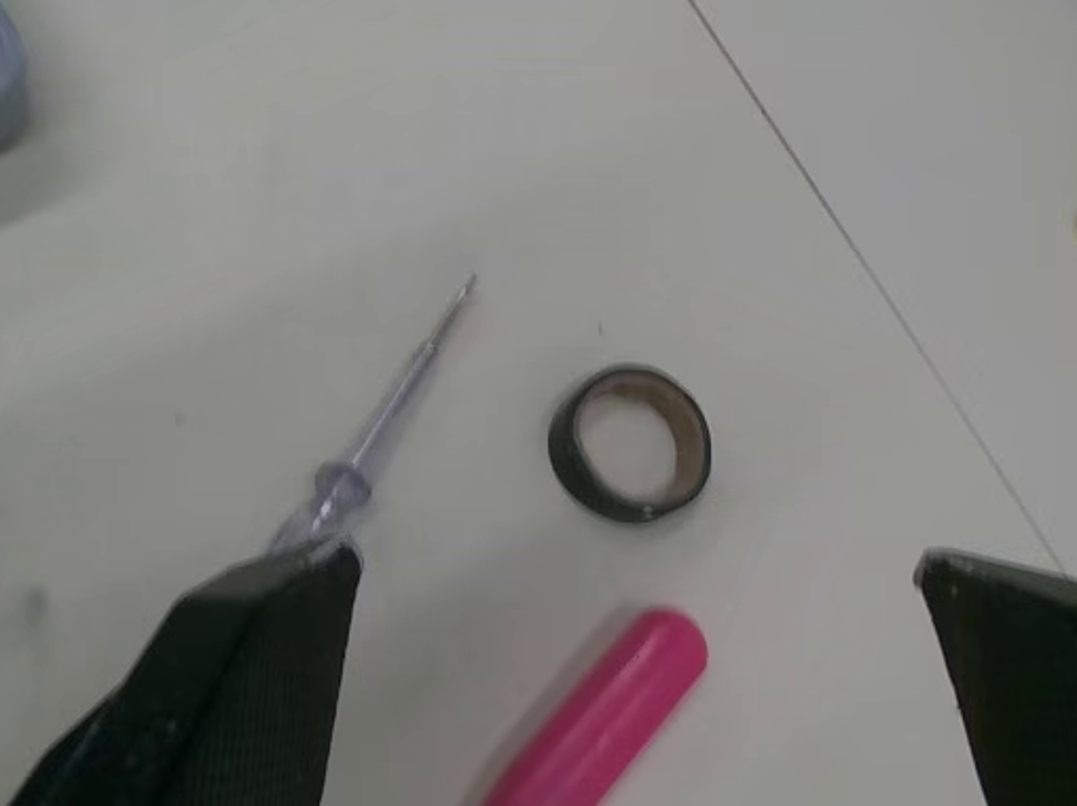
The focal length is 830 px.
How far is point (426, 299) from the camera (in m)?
0.21
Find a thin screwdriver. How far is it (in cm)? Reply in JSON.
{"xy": [555, 781], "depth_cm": 18.3}
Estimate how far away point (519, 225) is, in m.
0.23
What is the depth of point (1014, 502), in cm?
29.3
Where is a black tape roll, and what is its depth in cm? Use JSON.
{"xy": [635, 383], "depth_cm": 22.2}
